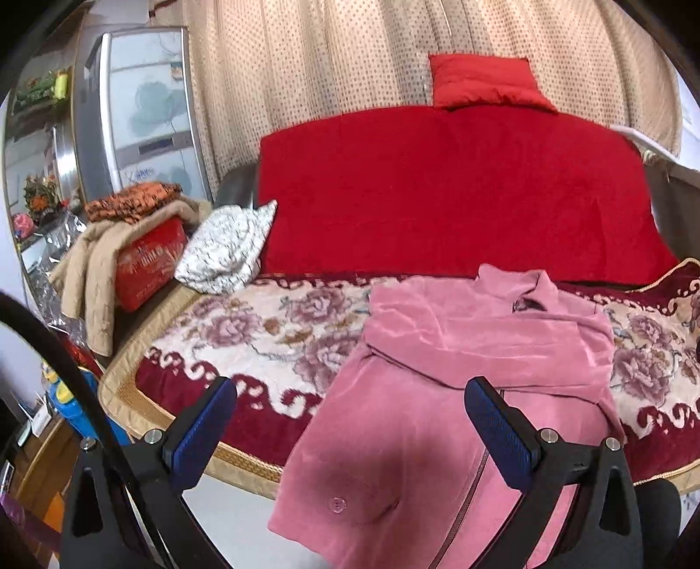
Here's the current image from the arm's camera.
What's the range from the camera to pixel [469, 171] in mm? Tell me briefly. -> Somewhere near 596 mm.
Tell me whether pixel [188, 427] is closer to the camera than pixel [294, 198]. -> yes
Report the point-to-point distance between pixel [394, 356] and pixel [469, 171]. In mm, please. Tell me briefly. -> roughly 550 mm
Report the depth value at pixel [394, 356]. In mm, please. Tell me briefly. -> The camera is 341 mm from pixel [394, 356].
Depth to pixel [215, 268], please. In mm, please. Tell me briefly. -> About 654 mm from the camera.
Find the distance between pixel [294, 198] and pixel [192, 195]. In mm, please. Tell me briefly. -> Around 647 mm.
